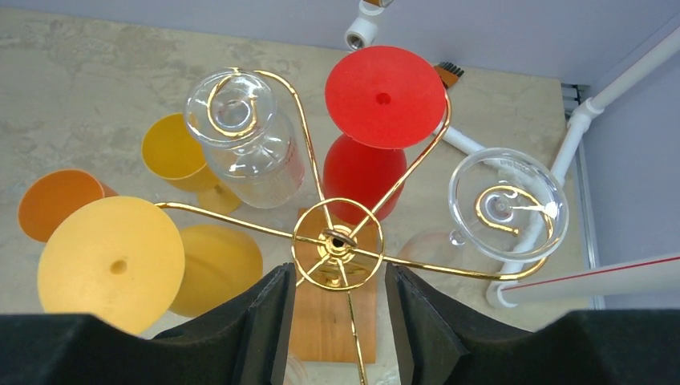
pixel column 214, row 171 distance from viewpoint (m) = 0.236
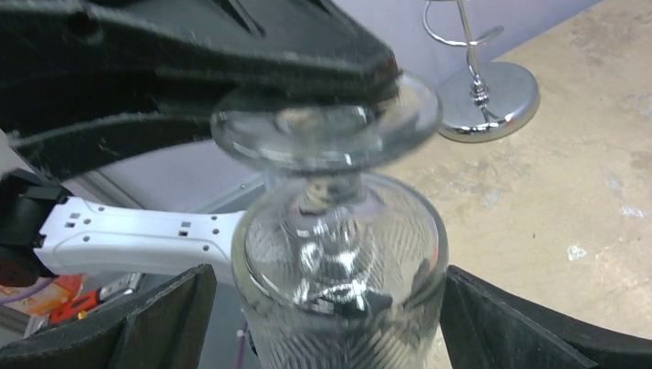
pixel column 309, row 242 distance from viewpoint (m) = 0.106
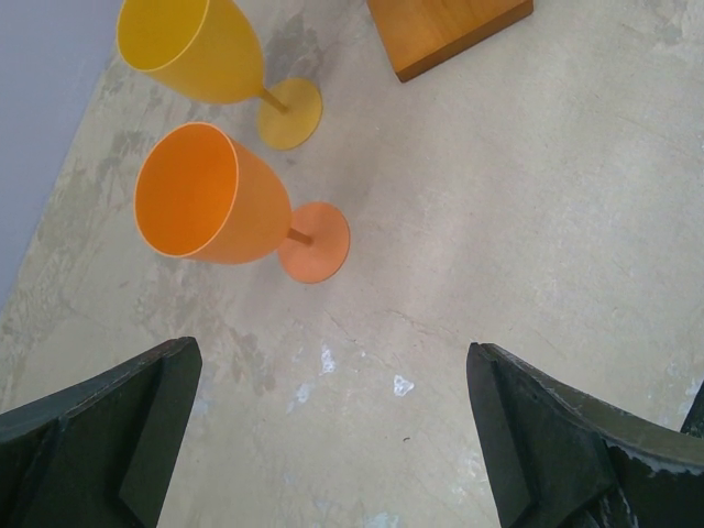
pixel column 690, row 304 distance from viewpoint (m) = 0.308
